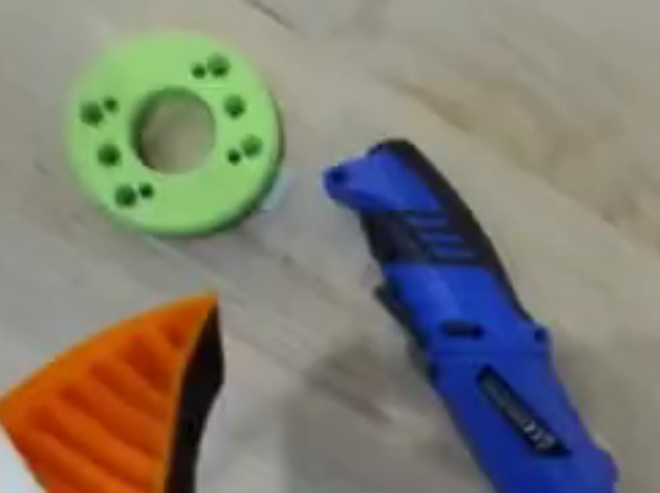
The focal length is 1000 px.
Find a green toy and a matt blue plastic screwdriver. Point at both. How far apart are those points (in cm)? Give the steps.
Green toy: at (159, 66), depth ≈ 43.3 cm
Matt blue plastic screwdriver: at (443, 290), depth ≈ 42.0 cm
Offset in the image plane ≈ 15.7 cm
Depth offset = 43.3 - 42.0 = 1.3 cm
Total distance = sqrt(offset in the image plane^2 + depth offset^2) = sqrt(15.7^2 + 1.3^2) = 15.8 cm
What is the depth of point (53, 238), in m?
0.442
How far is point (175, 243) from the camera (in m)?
0.449
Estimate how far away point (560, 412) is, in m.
0.420
